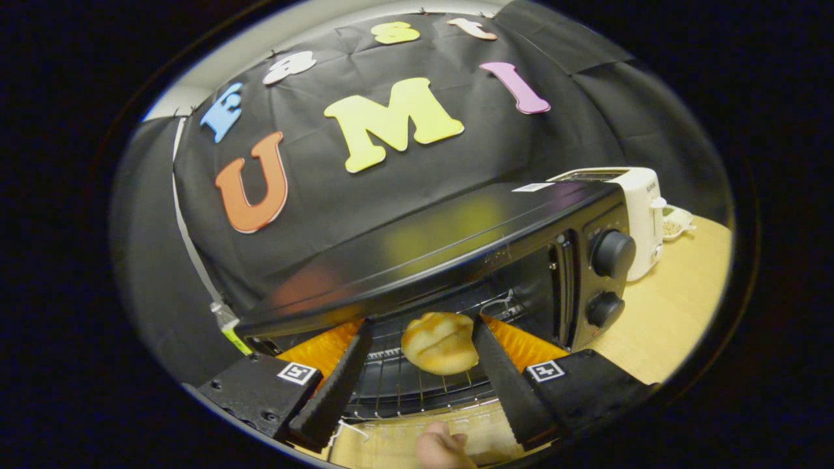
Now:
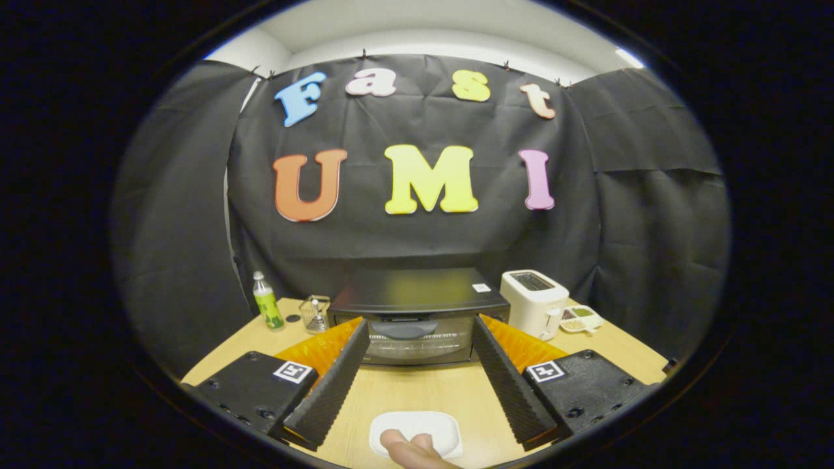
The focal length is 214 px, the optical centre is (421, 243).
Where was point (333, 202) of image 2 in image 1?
[284, 189]
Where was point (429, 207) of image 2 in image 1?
[401, 146]
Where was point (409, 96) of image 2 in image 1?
[332, 60]
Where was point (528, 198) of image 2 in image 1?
[518, 104]
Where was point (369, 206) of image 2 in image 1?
[327, 175]
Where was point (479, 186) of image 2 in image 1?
[453, 107]
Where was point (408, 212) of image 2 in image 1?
[377, 161]
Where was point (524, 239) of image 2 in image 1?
[539, 150]
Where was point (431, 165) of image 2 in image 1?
[384, 104]
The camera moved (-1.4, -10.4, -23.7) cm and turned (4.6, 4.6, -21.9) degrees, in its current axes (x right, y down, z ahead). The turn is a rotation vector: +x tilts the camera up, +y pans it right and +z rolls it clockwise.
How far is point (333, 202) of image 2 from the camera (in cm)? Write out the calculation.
Match in image 1: (284, 189)
Lens distortion: too large to triangulate
Estimated depth ≈ 71.1 cm
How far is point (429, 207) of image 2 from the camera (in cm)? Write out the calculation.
Match in image 1: (401, 146)
Lens distortion: too large to triangulate
Estimated depth ≈ 75.7 cm
